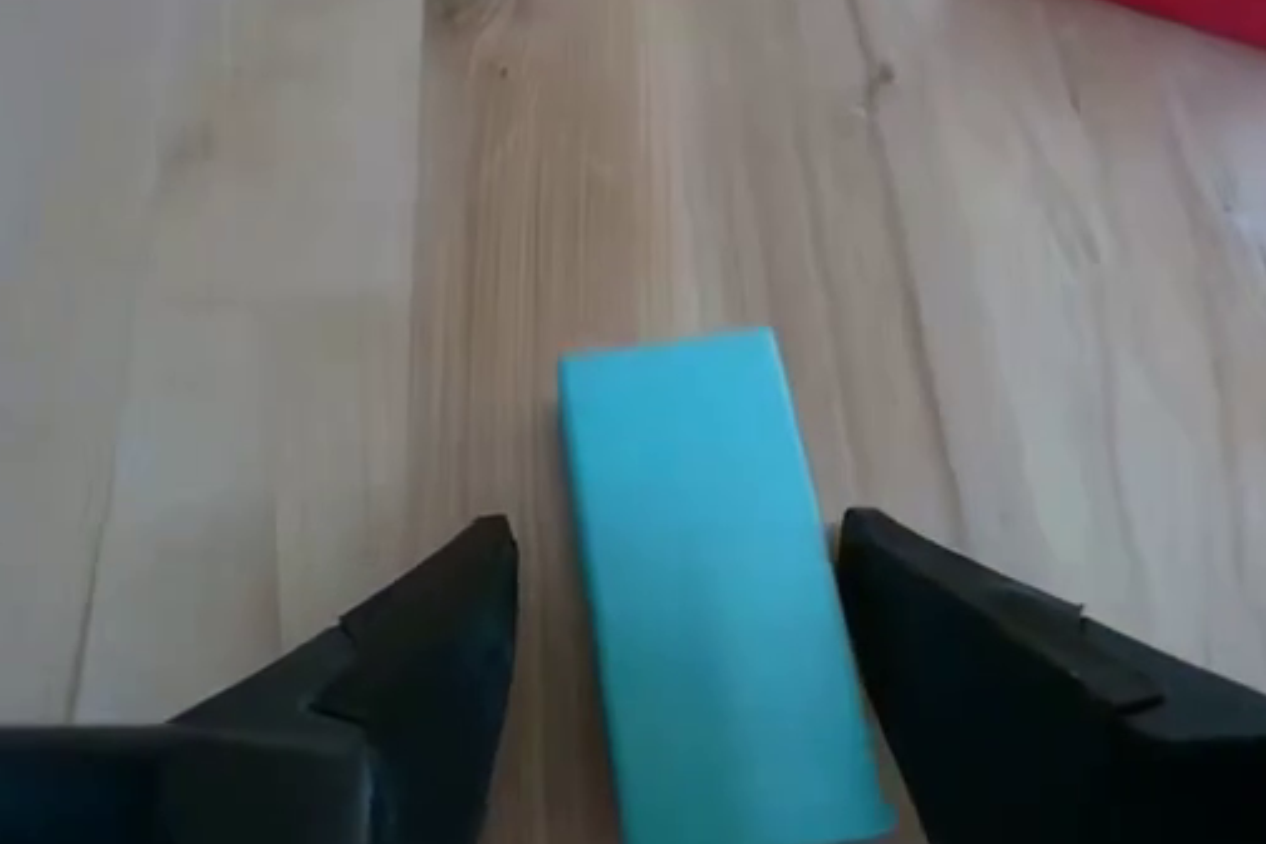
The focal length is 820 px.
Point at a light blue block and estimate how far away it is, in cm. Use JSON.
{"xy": [739, 747], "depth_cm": 8.3}
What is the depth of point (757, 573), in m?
0.088
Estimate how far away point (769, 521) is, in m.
0.089
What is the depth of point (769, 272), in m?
0.117
